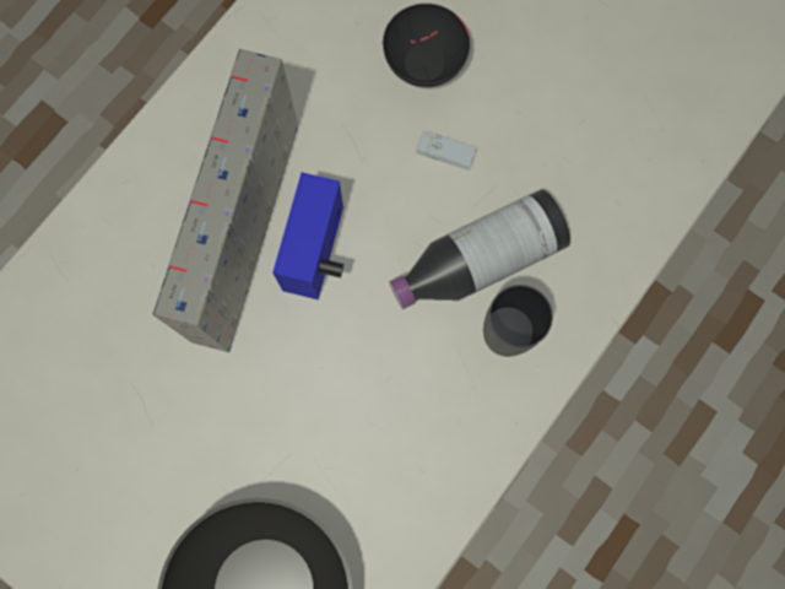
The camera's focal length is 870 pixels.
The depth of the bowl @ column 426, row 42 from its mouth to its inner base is 40 mm.
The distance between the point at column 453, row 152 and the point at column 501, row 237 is 117 mm.
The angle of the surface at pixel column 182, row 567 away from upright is 29°.
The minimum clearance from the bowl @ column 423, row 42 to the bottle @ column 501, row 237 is 137 mm.
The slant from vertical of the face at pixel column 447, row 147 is 90°.
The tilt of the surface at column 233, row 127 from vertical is 90°.
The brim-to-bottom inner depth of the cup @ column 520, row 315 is 78 mm.
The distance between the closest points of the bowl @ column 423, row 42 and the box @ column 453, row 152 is 41 mm.
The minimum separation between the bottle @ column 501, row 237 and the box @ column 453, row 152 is 58 mm.
